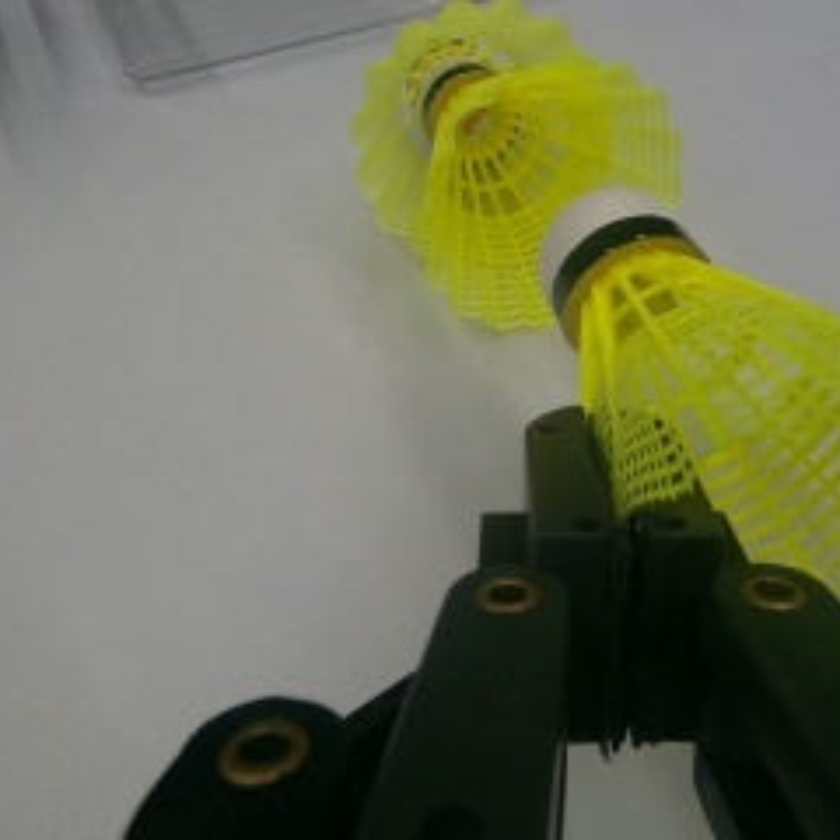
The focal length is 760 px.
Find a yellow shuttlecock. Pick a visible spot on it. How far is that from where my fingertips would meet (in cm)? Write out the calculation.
Where the fingertips would meet: pixel (587, 464), depth ≈ 11.2 cm
Yellow shuttlecock: pixel (505, 124), depth ≈ 20.8 cm
Forward = object depth − fingertip depth = 20.8 − 11.2 = 9.6 cm
Right of the fingertips ≈ -1.5 cm
Down from the fingertips ≈ -8.7 cm
Straight-line distance = √(forward² + right² + down²) = √(9.6² + (-1.5)² + (-8.7)²) = 13.0 cm
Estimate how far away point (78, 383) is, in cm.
18.0
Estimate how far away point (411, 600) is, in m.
0.15
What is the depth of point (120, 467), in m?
0.17
